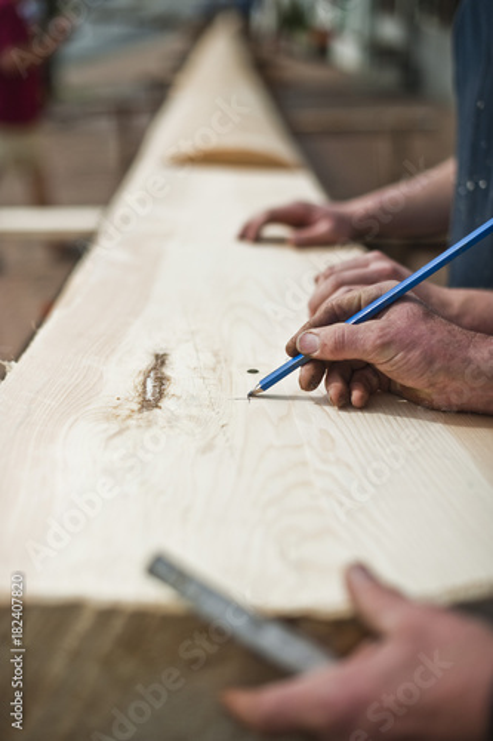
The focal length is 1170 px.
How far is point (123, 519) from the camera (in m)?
0.747
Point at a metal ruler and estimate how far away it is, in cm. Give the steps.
Pixel: (245, 621)
Edges: (150, 565), (320, 667)
Apparent span = √((320 − 150)² + (667 − 565)²) = 198 px
Physical span ≈ 11.5 cm
Depth = focal length × physical span / apparent span = 1170 × 11.5 / 198 = 68.0 cm
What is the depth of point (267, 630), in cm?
67.9
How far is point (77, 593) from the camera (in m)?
0.692
